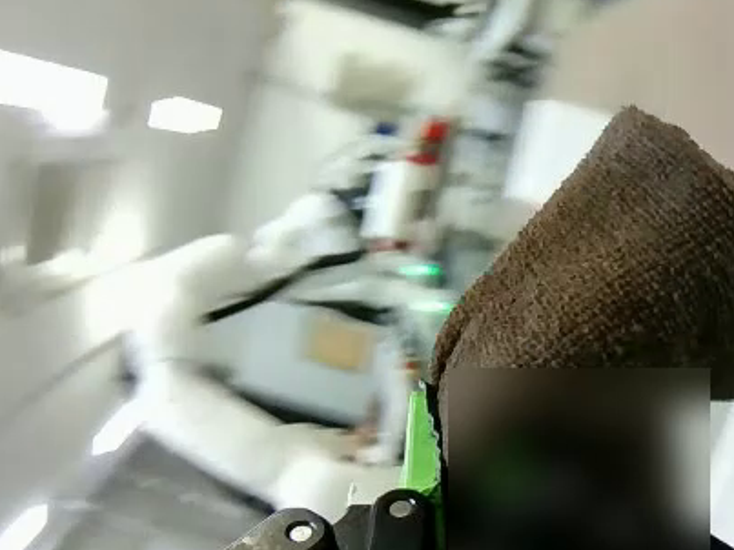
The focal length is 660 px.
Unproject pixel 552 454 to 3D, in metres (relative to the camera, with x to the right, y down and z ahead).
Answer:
(0.028, 0.028, 0.099)

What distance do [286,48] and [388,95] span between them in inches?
40.22

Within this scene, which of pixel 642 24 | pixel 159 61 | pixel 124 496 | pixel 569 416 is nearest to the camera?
pixel 569 416

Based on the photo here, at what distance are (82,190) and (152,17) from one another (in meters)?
1.054

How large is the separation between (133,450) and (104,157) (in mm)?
2321

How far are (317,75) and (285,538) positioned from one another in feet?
19.651

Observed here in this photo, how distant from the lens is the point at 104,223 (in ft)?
12.202

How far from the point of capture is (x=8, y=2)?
84.90 inches

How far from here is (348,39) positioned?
18.858 feet

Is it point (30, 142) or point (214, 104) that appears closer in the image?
point (30, 142)

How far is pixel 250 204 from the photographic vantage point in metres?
5.976

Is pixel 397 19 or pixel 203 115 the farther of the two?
pixel 397 19

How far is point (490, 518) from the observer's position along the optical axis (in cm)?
9.5

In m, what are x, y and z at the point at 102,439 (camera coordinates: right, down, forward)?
(-1.906, 1.190, 4.456)

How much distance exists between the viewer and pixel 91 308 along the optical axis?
3.826 meters

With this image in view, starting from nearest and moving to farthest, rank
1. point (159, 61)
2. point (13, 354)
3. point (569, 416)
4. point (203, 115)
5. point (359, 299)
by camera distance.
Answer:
point (569, 416)
point (359, 299)
point (13, 354)
point (159, 61)
point (203, 115)

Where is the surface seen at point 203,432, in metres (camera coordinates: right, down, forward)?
(-0.242, 0.231, 0.942)

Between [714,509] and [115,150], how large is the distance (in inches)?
146.80

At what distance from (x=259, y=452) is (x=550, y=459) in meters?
0.885

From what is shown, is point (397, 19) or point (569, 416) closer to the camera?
point (569, 416)

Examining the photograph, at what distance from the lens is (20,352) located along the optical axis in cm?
306.6

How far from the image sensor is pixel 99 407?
4289mm

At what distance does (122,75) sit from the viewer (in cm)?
338.3
